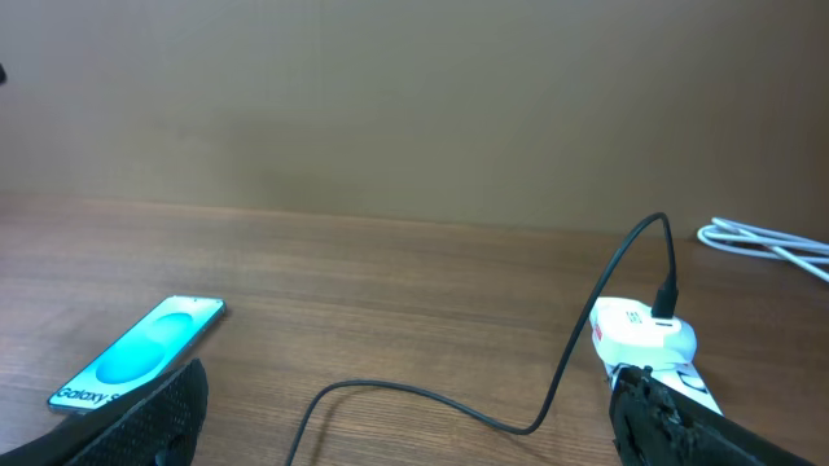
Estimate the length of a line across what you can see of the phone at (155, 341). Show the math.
Real span ~ 14.2 cm
Edges: (76, 409), (207, 298)
Span in the image = sqrt((207 - 76)**2 + (409 - 298)**2) = 172 px
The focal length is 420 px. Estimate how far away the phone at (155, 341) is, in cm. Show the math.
Depth = focal length * real span / span in the image = 420 * 14.2 / 172 = 34.7 cm
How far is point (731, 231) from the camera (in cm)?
56.6
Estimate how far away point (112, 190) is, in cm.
71.1
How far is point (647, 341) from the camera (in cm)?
31.4
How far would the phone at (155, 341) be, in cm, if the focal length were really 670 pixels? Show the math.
Depth = focal length * real span / span in the image = 670 * 14.2 / 172 = 55.3 cm
